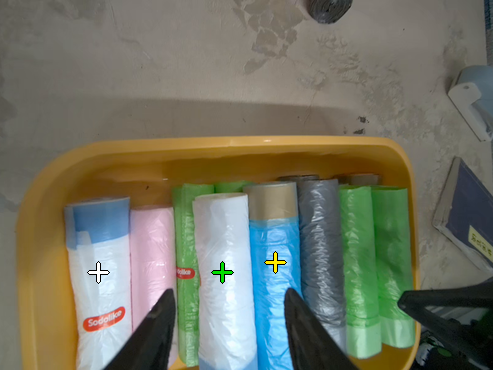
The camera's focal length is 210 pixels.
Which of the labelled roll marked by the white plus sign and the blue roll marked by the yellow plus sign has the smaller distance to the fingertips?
Nearer: the blue roll
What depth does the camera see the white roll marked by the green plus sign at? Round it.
I'd say 0.15 m.
